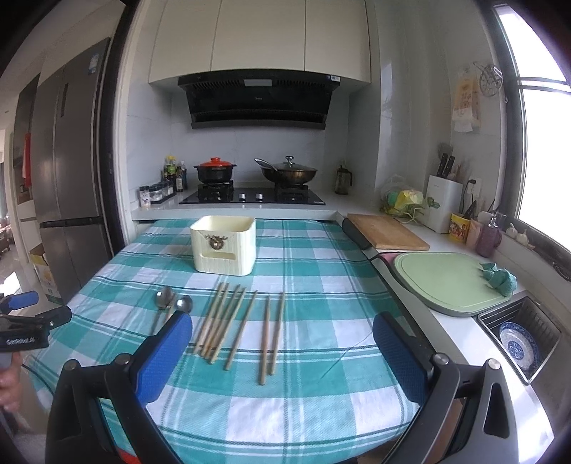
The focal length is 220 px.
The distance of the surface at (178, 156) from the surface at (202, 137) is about 22.7 cm.
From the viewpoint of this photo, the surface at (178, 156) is 136.4 cm away.
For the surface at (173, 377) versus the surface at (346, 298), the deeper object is the surface at (346, 298).
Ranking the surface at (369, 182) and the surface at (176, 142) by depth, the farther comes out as the surface at (176, 142).
